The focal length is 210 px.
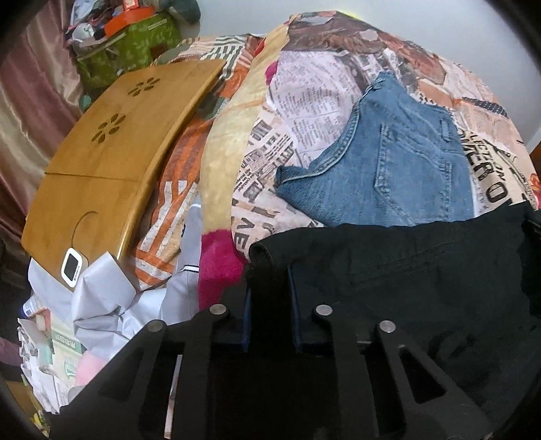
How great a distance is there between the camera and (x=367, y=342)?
0.060m

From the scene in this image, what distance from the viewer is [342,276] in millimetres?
133

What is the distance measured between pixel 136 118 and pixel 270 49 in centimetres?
30.7

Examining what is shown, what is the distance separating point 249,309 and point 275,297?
3.2cm

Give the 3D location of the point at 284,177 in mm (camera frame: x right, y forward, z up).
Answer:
(11, 173, 34)

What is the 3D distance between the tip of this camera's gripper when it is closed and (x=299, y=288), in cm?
4.0

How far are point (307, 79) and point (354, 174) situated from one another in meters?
0.175

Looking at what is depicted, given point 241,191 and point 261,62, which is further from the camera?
point 261,62

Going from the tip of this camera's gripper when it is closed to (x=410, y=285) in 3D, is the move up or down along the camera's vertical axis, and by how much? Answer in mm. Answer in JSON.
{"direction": "down", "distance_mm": 21}

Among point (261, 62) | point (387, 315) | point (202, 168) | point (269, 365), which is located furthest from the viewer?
point (261, 62)

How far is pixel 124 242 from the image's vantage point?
0.613ft

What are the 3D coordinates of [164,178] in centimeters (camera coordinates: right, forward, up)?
(-14.9, 25.8, 5.5)

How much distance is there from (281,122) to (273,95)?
0.146ft

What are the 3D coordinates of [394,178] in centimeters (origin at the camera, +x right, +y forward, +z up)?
(13.7, 20.0, 4.5)

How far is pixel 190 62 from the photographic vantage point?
0.358 meters

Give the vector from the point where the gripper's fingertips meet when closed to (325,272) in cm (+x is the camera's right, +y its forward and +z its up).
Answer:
(3.6, 0.0, -0.1)

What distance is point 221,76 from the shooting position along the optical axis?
0.432 meters

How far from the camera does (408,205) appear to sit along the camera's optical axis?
18.7 cm

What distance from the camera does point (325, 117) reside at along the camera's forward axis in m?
0.236

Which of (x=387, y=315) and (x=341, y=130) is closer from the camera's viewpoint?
(x=387, y=315)

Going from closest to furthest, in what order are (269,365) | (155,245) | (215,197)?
1. (269,365)
2. (215,197)
3. (155,245)

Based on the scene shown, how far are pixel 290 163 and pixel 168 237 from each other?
171mm

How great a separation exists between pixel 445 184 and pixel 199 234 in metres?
0.301

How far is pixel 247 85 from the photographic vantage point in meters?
0.311

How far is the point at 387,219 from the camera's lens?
0.182 metres

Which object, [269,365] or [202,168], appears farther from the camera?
[202,168]

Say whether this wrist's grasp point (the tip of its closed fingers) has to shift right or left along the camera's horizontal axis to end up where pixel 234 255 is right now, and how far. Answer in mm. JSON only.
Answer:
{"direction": "left", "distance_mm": 27}
